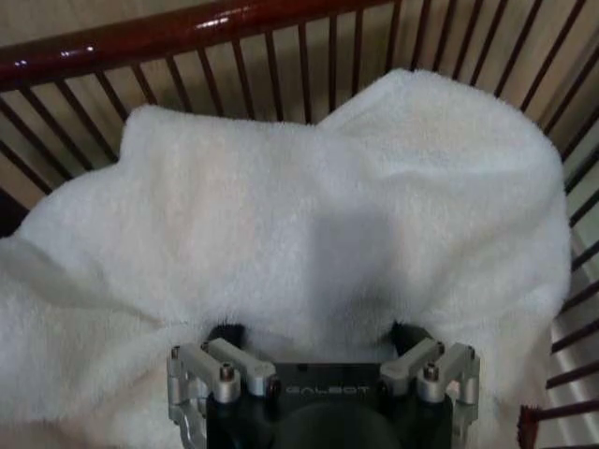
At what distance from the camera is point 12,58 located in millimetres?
166

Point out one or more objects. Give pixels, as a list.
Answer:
- towel [310, 205]
